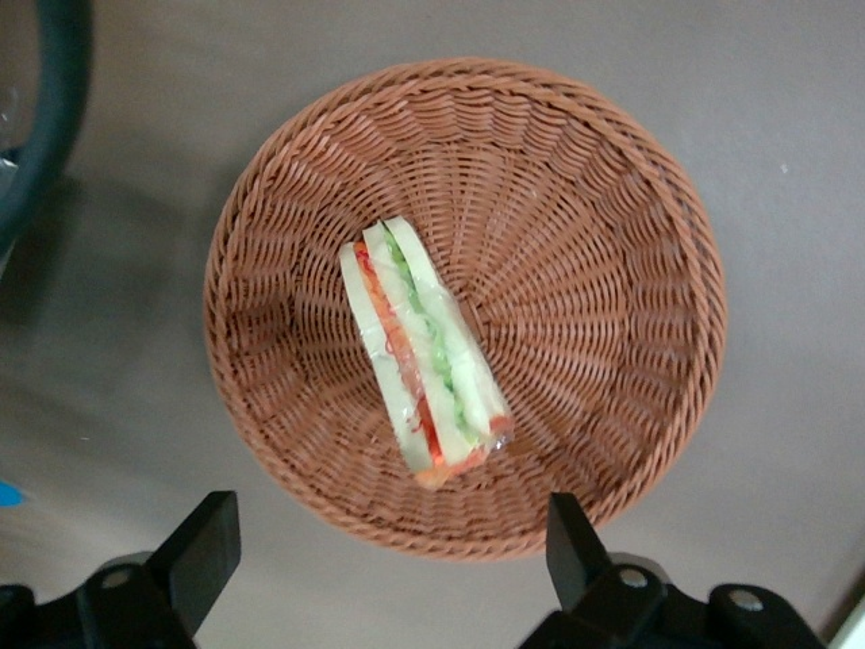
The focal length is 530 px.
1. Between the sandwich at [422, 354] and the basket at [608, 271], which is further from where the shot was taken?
basket
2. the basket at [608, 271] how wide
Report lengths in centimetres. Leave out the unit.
28.9
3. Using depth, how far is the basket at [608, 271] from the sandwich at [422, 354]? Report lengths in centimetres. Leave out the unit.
13.5
